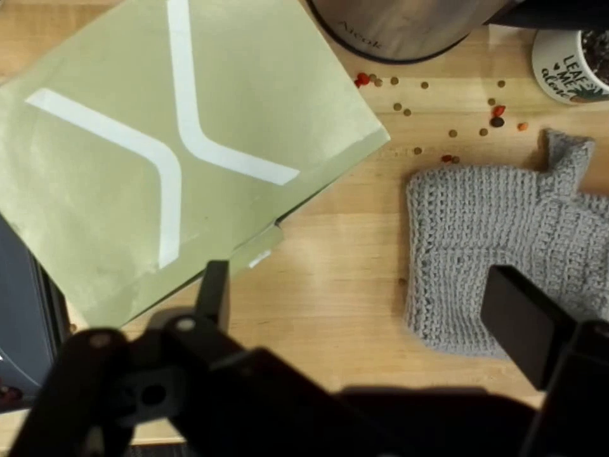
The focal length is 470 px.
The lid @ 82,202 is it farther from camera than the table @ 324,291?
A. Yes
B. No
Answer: B
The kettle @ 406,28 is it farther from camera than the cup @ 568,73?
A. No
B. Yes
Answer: A
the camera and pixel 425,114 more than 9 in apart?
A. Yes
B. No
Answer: A
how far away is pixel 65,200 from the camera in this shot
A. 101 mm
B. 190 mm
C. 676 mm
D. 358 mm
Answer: B
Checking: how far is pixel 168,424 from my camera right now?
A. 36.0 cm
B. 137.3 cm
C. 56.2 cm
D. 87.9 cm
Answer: A
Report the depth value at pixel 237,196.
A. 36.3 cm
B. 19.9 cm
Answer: B
